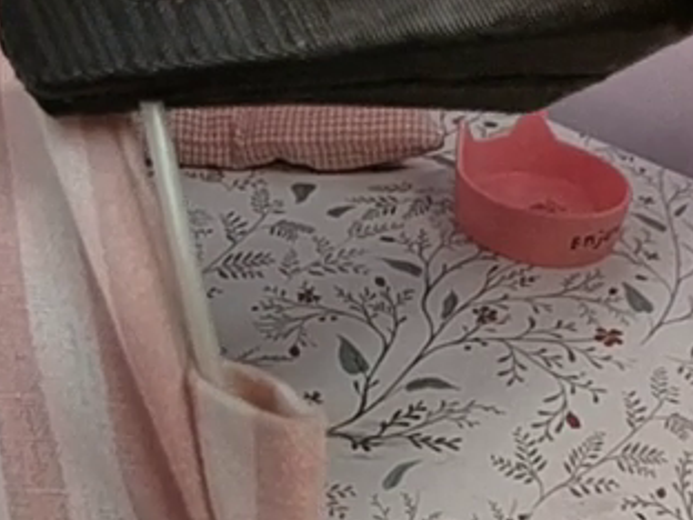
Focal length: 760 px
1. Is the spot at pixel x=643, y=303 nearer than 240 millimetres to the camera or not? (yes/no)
no
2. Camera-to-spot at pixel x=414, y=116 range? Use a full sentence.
The spot at pixel x=414, y=116 lies at roughly 557 millimetres from the camera.
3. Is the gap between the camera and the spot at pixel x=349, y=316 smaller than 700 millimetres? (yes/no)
yes
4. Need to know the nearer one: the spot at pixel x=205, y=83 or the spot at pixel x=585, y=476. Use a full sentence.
Of the spot at pixel x=205, y=83 and the spot at pixel x=585, y=476, the lower depth value goes to the spot at pixel x=205, y=83.
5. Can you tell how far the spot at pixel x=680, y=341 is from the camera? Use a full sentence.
Relative to the camera, the spot at pixel x=680, y=341 sits at a depth of 430 millimetres.
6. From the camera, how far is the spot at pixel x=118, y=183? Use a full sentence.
Along the camera's viewing axis, the spot at pixel x=118, y=183 is 95 millimetres out.
